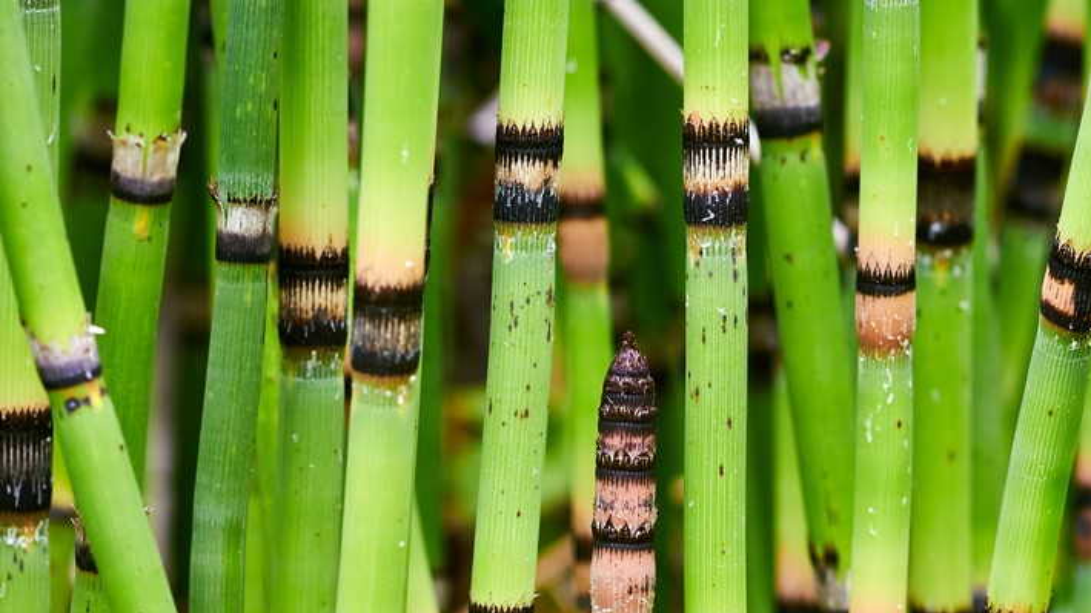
will need to grip the brown node sheath @ (716,172), how wide is it
In centimetres, please. Approximately 0.9 cm
In the real world, how long is the brown node sheath @ (716,172)? In centimetres, please. Approximately 1.5 cm
Depth estimate for the brown node sheath @ (716,172), please. In centimetres, please. Approximately 29.6 cm
